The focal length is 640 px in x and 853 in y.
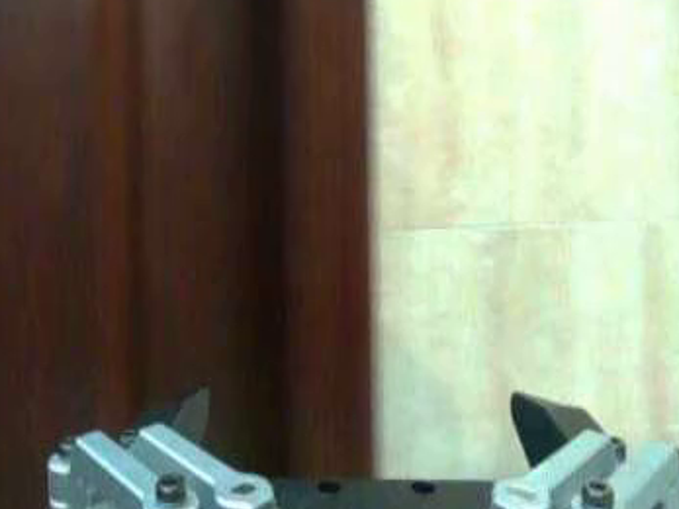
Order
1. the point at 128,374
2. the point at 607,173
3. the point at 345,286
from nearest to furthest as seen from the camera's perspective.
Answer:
the point at 345,286
the point at 128,374
the point at 607,173

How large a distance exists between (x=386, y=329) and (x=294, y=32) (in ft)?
0.764

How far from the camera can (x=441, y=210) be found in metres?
0.640

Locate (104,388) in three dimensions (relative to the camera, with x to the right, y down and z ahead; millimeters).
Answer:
(-234, 99, 640)

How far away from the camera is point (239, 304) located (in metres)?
0.679

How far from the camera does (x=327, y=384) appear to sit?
1.935 feet

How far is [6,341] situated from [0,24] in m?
0.228

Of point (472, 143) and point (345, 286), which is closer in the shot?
point (345, 286)

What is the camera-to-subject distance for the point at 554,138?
2.239 ft

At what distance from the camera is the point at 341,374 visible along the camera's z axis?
0.591 m

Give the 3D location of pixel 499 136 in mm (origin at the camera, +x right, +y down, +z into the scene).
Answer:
(167, -94, 660)

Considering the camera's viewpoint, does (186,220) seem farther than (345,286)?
Yes

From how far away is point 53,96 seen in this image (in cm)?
61.3

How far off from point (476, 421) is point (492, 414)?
1.9 centimetres

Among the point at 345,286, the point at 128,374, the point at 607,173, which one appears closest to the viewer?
the point at 345,286

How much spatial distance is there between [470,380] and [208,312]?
0.901 ft

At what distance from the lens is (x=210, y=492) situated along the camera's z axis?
0.140 metres

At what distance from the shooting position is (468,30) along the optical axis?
2.113ft

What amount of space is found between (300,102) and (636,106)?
39.4 centimetres

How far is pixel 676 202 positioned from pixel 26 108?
70.9cm

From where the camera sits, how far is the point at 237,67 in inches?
26.37

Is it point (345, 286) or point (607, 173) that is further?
point (607, 173)

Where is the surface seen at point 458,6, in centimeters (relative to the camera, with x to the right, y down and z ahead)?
(12.2, -19.1, 64.0)
